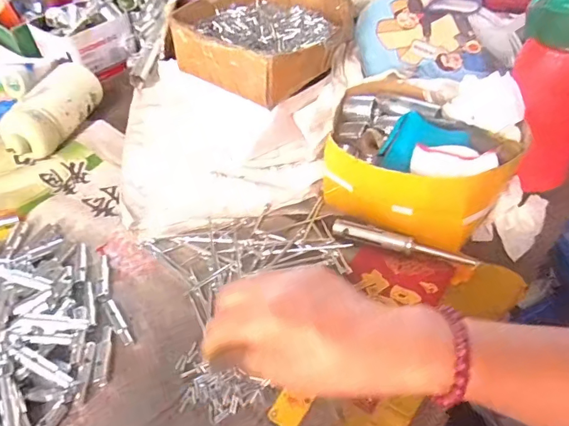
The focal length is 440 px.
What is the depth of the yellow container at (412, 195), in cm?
43.9
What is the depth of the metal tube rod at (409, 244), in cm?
43.2
